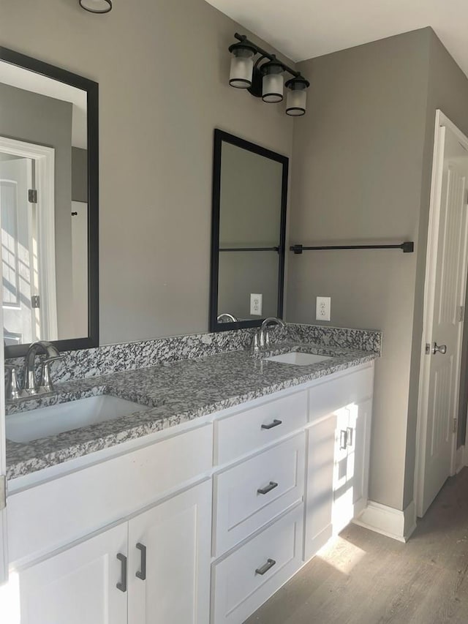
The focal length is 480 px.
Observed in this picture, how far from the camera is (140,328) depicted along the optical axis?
1.87 meters

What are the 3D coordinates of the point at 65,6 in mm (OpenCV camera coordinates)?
(-533, -967, 1518)

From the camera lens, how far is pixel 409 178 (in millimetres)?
2246

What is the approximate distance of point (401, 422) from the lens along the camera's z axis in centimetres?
232

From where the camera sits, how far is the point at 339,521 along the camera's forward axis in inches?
86.4

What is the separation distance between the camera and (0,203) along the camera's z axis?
52.5 inches

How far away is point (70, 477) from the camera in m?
1.06

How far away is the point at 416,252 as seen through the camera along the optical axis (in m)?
2.25

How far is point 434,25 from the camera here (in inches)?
84.8

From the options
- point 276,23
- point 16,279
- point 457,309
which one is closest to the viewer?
point 16,279

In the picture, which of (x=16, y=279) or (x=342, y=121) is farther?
(x=342, y=121)

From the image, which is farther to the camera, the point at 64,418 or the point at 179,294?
the point at 179,294

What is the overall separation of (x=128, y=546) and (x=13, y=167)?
1.09 m

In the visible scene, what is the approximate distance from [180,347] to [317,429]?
2.15 ft

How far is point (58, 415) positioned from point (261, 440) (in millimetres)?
659

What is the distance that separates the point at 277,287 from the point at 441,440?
4.33ft

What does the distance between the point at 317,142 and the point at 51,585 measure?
7.50 ft

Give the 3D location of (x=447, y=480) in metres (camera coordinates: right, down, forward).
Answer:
(1.33, 1.05, 2.98)

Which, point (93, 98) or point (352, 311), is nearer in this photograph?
point (93, 98)

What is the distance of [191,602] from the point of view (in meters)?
1.41

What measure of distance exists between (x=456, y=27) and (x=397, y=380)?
1627mm

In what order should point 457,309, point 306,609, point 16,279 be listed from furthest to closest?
1. point 457,309
2. point 306,609
3. point 16,279

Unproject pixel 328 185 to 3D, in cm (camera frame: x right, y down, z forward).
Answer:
(50, -67, 253)
